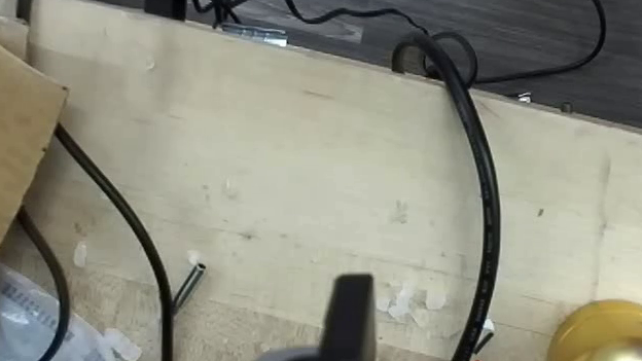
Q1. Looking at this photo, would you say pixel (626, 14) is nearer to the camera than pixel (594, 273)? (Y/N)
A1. N

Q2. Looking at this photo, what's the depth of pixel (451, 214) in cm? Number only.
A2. 37.3

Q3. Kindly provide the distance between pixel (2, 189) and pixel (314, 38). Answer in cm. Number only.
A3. 94.6

